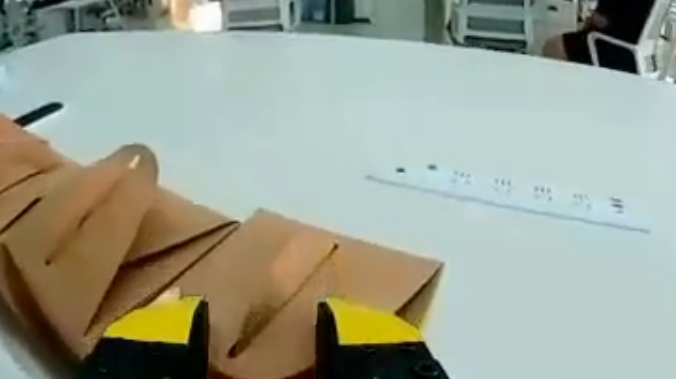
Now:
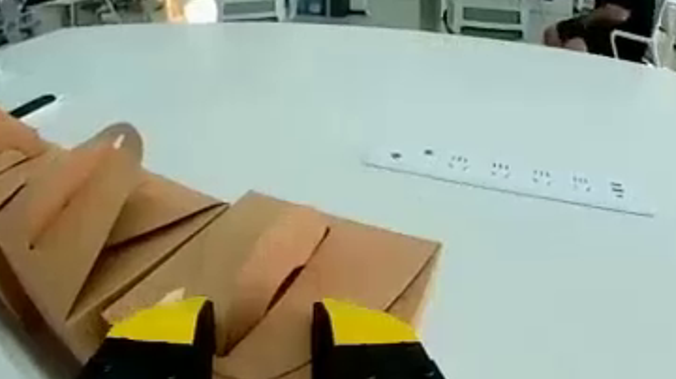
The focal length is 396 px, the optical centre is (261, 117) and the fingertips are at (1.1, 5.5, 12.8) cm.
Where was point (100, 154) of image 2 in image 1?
[116, 174]
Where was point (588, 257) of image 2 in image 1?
[587, 273]
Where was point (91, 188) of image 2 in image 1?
[107, 207]
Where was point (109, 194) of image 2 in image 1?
[126, 212]
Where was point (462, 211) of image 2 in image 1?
[465, 227]
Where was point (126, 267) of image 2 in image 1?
[141, 285]
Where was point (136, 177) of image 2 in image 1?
[151, 196]
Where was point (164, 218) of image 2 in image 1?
[178, 236]
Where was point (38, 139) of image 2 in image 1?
[50, 153]
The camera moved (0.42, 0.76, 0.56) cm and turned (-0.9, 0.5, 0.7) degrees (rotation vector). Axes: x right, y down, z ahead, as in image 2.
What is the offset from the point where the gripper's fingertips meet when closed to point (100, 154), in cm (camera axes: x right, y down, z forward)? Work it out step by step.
Same point in image 1: (116, 174)
Lens distortion: small
With the camera's turn undone = (116, 174) rotated by (0.9, -0.5, -0.7) degrees = (113, 170)
Parallax in y = 170 - 154 = 16 px
Pixels from centre = 170 - 117 = 53 px
Depth = (focal length * move down - pixels from centre * move ahead) / parallax = (396 * 0.76 - 53 * 0.56) / 16 = (300.96 - 29.68) / 16 = 271.28 / 16 = 17.0 cm
Right of the camera: about -7.3 cm
Down from the camera: about 1.7 cm
From the fingertips = (right, down, depth) - fingertips = (-7.3, 1.7, 17.0) - (1.1, 5.5, 12.8) = (-8.4, -3.8, 4.2) cm
Is that point where the fingertips would close? no
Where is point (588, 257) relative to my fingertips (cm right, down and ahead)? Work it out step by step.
Same point in image 1: (587, 273)
Lens distortion: too large to triangulate
Estimated depth: about 19.7 cm
Right of the camera: about 23.4 cm
Down from the camera: about 10.1 cm
From the fingertips = (right, down, depth) - fingertips = (23.4, 10.1, 19.7) - (1.1, 5.5, 12.8) = (22.3, 4.6, 6.9) cm
Is that point where the fingertips would close? no
